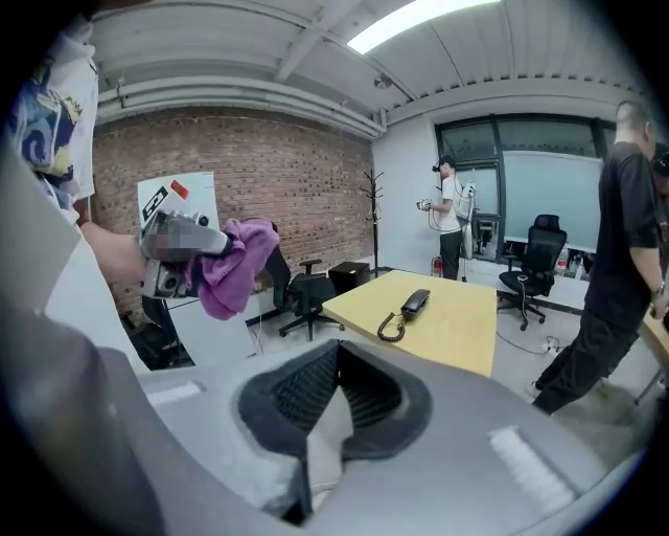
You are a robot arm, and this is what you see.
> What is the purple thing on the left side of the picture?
It is a piece of purple cloth.
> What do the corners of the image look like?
Dark, with a rounded black border
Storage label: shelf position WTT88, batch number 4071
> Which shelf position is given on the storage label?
The shelf position is WTT88.
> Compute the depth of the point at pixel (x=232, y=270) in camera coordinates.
approximately 0.138 m
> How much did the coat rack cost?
The photo can't show what the coat rack cost.
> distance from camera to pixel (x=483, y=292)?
approximately 0.521 m
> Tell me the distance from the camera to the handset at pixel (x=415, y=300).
approximately 0.442 m
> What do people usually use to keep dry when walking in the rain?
An umbrella or a raincoat
